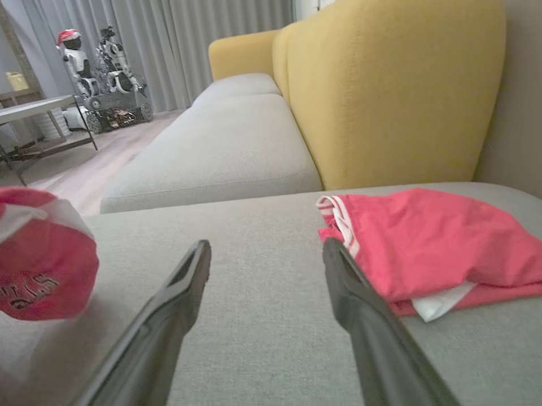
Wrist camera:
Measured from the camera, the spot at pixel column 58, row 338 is 0.259 m away.
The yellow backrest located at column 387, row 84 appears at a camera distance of 0.517 m.
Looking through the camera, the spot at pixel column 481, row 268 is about 0.250 m away.
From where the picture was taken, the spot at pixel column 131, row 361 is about 0.059 m away.
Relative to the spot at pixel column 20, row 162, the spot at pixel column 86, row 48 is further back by 1.004 m.
